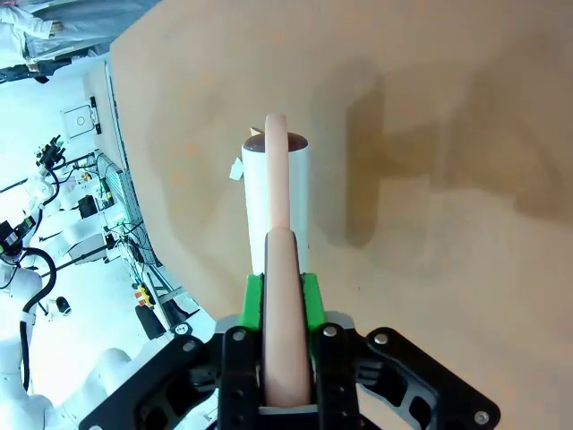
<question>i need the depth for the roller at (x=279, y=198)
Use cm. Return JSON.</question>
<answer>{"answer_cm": 16.6}</answer>
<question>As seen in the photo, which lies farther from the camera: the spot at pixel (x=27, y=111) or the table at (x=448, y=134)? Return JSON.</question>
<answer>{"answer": "spot at pixel (x=27, y=111)"}</answer>
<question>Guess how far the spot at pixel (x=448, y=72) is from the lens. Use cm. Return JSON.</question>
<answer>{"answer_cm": 14.7}</answer>
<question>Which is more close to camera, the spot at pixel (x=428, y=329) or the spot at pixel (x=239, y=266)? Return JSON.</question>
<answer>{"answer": "spot at pixel (x=428, y=329)"}</answer>
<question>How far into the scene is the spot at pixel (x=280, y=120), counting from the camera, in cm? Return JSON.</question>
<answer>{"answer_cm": 16.8}</answer>
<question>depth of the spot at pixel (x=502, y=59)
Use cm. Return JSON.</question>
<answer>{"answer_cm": 12.0}</answer>
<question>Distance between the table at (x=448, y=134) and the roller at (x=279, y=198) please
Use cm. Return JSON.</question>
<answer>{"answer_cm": 10.1}</answer>
